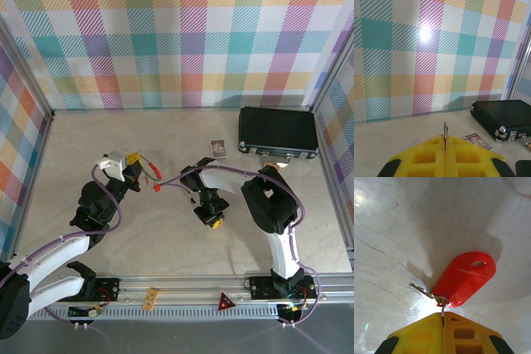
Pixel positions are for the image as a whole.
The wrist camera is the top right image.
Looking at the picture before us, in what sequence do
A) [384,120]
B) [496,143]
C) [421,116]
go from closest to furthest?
[496,143] → [384,120] → [421,116]

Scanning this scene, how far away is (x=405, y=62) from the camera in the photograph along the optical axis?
0.529 m

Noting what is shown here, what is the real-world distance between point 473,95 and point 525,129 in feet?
0.967

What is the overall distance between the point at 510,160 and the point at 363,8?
0.631 meters

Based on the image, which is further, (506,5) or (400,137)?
(506,5)

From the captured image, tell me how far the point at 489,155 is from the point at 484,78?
0.706 m

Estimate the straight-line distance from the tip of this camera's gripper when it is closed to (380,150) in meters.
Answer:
0.390

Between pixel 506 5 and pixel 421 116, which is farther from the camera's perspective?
pixel 506 5

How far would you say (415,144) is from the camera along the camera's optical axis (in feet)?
1.464

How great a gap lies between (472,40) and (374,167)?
569 millimetres

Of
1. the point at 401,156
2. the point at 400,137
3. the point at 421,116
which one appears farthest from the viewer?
the point at 421,116

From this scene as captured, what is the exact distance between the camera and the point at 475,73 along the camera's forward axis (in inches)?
27.71

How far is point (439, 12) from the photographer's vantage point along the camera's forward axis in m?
0.519

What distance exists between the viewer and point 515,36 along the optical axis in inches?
28.78

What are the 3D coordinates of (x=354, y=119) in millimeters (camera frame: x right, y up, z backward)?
(-316, -110, -522)

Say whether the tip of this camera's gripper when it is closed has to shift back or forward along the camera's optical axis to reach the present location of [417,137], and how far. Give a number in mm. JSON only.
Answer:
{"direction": "forward", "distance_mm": 387}

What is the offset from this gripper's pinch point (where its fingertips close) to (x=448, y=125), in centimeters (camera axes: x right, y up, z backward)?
(2.3, -11.0, -46.9)

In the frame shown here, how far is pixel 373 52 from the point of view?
472 millimetres

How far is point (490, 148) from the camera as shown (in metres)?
0.451

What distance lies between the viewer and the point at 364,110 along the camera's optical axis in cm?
52.6

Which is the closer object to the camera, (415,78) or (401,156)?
(401,156)

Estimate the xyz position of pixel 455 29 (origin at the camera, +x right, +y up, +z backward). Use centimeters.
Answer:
(5.2, 23.2, -57.1)

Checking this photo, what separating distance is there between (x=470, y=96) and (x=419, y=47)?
14.47 inches

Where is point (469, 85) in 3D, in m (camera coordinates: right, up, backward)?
(0.133, 0.017, -0.712)

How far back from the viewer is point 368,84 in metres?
0.500

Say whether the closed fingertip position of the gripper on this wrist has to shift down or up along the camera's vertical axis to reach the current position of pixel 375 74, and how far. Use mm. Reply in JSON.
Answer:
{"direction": "up", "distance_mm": 84}

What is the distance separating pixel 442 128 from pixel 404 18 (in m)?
0.403
